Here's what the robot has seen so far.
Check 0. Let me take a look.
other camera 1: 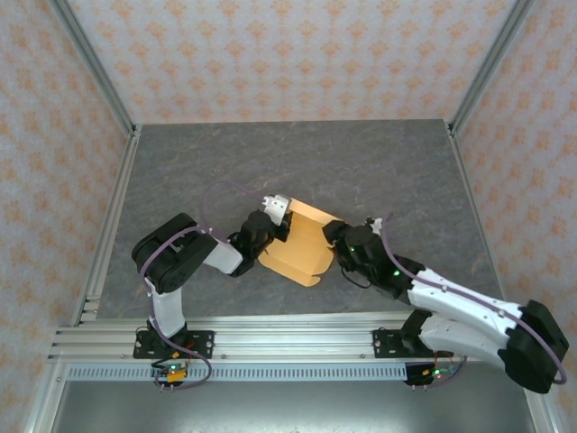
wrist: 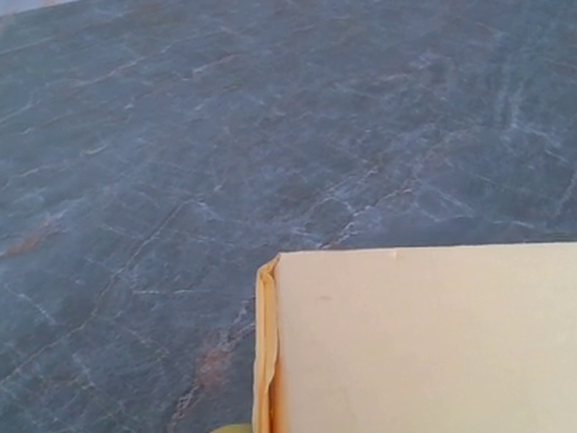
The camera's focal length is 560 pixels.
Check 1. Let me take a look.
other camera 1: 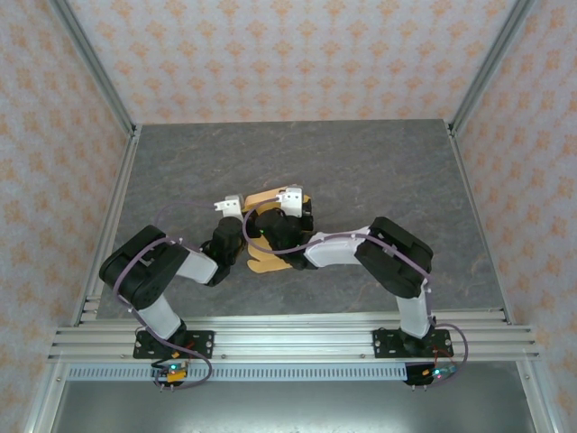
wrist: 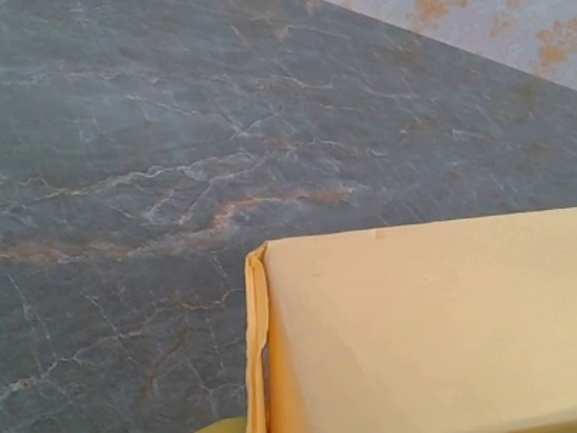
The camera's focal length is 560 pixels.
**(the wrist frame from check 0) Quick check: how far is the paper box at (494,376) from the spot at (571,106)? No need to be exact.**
~298 millimeters

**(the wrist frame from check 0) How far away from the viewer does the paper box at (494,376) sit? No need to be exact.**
~60 millimeters

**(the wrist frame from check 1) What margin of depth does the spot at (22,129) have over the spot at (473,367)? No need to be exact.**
~167 millimeters

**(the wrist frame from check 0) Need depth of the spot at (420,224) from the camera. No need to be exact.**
~238 millimeters

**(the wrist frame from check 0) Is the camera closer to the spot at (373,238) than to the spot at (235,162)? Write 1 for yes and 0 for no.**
1

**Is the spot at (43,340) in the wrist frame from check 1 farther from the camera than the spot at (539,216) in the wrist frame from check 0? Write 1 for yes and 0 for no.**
0

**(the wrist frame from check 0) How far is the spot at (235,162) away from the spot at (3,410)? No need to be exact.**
~148 millimeters

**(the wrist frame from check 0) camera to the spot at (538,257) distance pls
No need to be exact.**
~75 millimeters

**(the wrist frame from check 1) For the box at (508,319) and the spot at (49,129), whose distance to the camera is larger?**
The spot at (49,129)

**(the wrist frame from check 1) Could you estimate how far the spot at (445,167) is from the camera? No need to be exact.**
~352 millimeters

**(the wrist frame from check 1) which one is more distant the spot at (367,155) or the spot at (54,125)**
The spot at (367,155)

